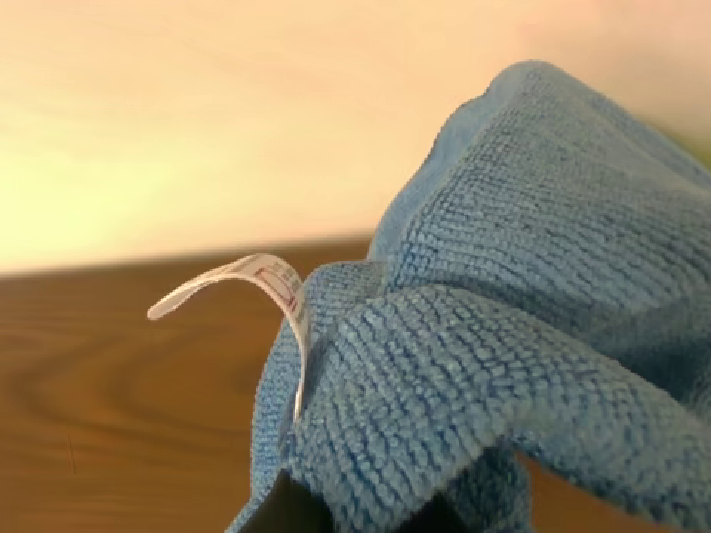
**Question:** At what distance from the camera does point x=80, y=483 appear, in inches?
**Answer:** 12.4 in

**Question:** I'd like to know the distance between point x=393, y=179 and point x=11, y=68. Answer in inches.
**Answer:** 9.3 in

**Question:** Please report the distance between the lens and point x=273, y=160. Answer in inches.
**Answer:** 12.5 in

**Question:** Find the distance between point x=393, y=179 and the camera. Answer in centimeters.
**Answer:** 32.2 cm

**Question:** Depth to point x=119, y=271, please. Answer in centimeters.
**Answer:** 40.3 cm

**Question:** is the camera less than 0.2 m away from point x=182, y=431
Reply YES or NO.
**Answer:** NO

